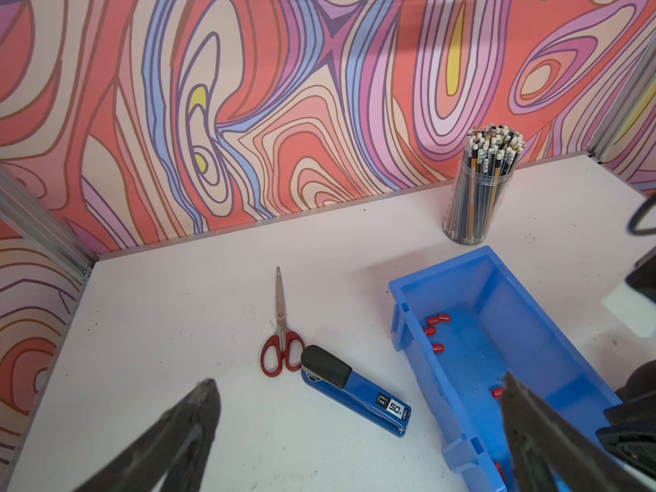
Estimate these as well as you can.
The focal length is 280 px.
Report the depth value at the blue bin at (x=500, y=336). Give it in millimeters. The camera is 404 millimeters from the blue bin at (x=500, y=336).
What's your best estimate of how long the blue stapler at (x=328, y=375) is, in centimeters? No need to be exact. It's 14 centimeters long.
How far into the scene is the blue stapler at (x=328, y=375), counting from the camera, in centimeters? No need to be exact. The blue stapler at (x=328, y=375) sits about 34 centimeters away.
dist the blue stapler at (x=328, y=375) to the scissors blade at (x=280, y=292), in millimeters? My estimate is 181 millimeters.
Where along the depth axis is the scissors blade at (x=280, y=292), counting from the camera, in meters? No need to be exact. Roughly 0.48 meters from the viewpoint.
